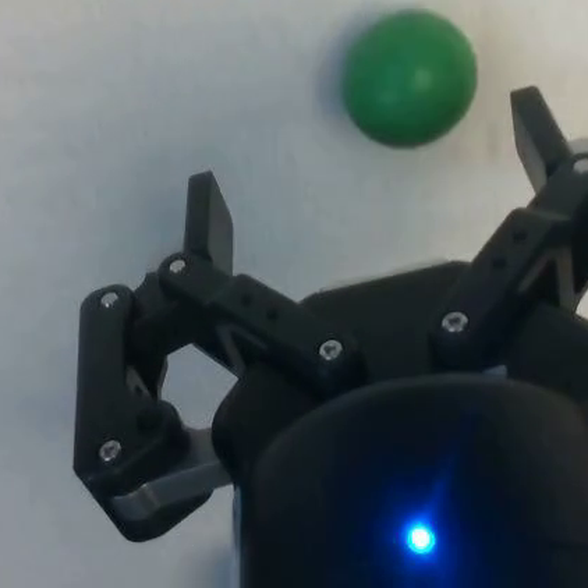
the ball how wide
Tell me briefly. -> 0.043 m
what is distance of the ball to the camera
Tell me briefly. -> 0.261 m, roughly.
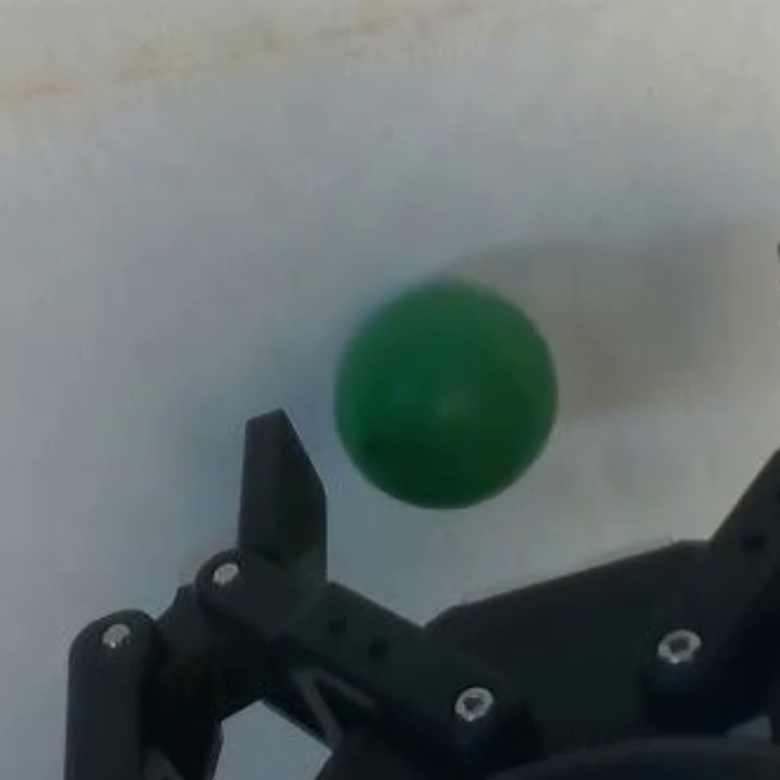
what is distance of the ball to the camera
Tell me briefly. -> 0.260 m, roughly.
